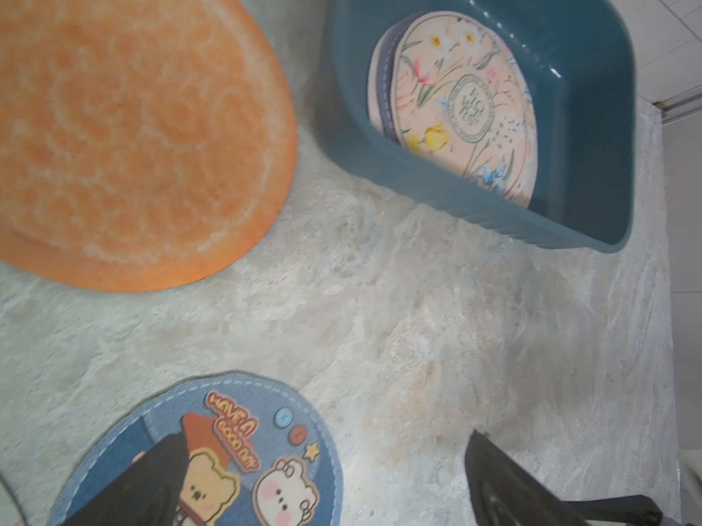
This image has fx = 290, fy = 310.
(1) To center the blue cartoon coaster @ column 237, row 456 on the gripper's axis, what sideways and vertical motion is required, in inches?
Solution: left 2.5 in, down 4.2 in
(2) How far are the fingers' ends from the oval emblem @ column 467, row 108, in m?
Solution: 0.306 m
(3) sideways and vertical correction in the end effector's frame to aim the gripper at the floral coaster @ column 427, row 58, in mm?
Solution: right 90 mm, up 128 mm
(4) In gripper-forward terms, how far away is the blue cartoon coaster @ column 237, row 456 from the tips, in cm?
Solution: 6.1 cm
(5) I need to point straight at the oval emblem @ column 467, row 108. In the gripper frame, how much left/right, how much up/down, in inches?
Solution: right 5.3 in, up 3.6 in
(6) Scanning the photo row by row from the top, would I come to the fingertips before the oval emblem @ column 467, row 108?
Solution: no
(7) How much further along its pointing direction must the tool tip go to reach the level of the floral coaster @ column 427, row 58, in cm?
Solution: 26.2 cm
